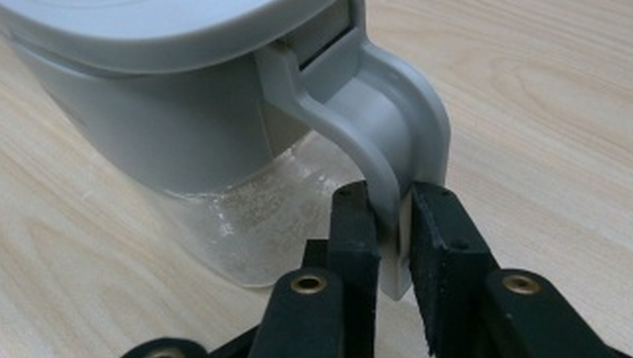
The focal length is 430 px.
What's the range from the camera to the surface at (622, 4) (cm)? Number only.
23.3

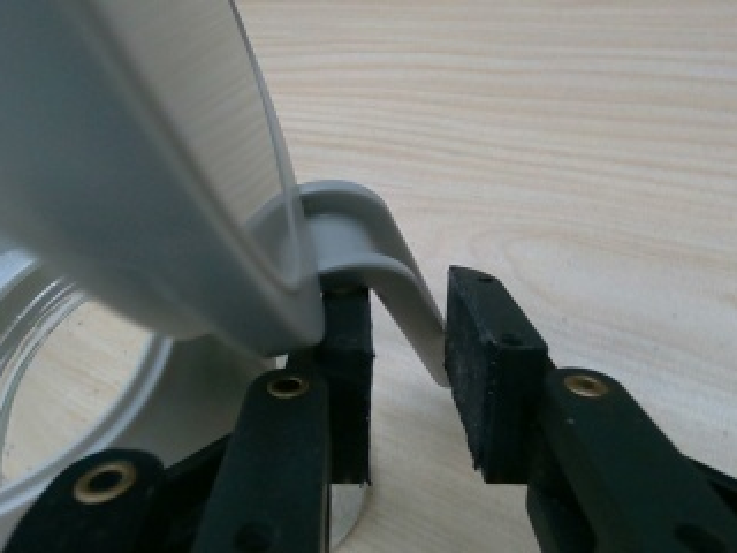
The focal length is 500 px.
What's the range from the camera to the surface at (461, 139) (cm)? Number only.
22.3

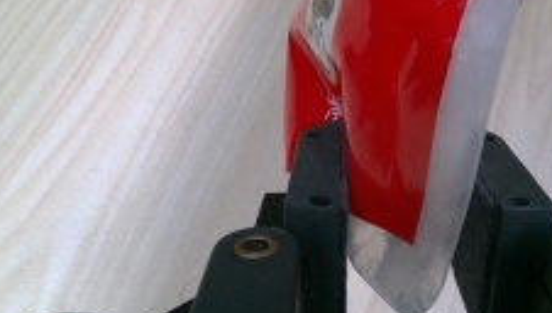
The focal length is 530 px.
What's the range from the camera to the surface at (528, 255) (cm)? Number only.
7.8

